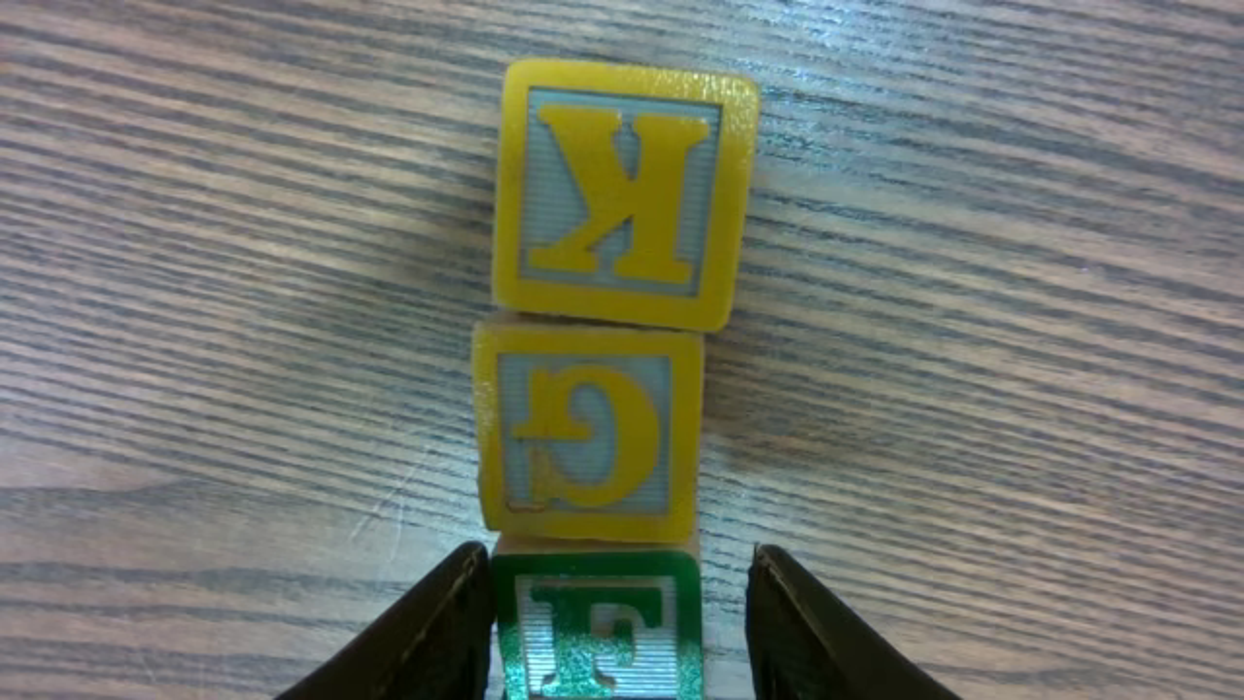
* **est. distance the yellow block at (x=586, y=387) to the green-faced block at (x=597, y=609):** 3 centimeters
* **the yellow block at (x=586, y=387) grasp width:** 3 centimeters
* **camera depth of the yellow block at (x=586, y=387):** 8 centimeters
